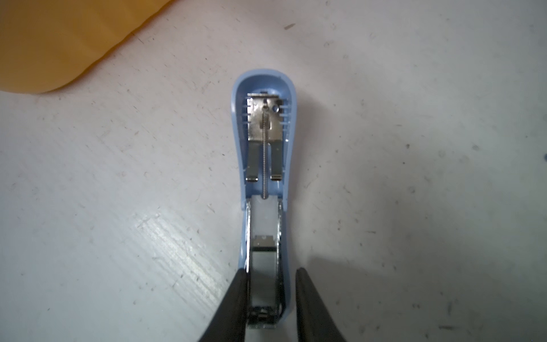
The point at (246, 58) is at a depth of 12.7 cm.
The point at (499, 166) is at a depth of 11.4 cm.
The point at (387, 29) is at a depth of 13.1 cm.
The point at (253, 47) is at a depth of 12.8 cm.
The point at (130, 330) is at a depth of 10.0 cm.
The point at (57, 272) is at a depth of 10.5 cm.
